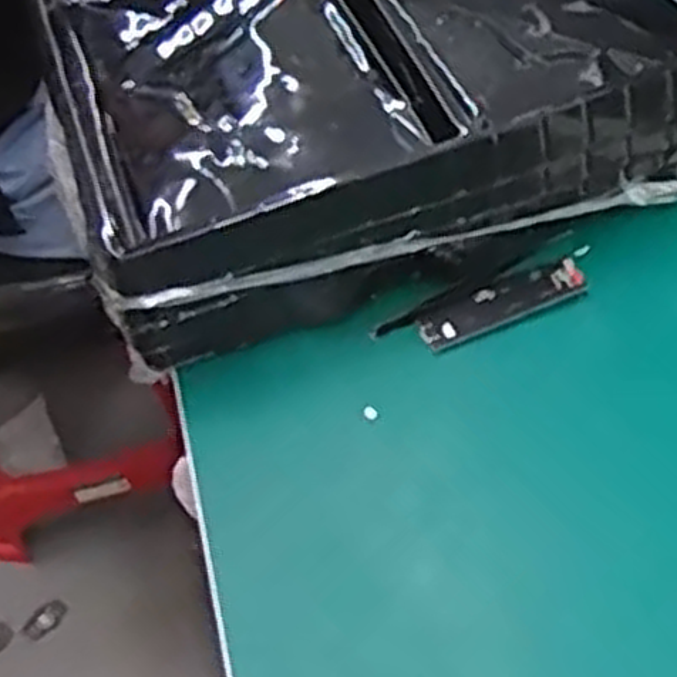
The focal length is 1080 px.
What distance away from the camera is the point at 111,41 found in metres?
0.671

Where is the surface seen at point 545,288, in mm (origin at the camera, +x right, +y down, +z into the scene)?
(111, -27, 572)

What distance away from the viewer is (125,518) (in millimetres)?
1291

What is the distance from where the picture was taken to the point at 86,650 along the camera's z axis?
49.98 inches

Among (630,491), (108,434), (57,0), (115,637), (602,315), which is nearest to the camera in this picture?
(630,491)

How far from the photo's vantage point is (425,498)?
1.703ft

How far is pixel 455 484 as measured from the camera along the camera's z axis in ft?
1.710

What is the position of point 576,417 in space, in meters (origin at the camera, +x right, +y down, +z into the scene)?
(0.118, 0.039, 0.532)

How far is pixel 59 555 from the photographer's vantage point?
4.330 feet

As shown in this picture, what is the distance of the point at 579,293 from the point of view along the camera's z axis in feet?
1.868

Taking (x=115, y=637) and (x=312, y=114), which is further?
(x=115, y=637)

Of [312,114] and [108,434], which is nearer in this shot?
[312,114]

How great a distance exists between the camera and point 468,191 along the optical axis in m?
0.540

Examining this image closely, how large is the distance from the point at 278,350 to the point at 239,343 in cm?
2.0

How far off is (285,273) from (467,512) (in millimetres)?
147

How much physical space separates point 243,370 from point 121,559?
78.3 centimetres

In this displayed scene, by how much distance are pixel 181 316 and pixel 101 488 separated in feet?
2.576

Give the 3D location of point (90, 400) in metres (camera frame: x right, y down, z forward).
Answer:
(-0.313, 0.077, 1.403)

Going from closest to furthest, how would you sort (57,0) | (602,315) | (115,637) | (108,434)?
(602,315) < (57,0) < (115,637) < (108,434)

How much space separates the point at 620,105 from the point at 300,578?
282 millimetres

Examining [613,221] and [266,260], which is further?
[613,221]

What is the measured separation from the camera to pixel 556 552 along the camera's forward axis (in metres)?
0.496

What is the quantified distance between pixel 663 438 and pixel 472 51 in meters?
0.242
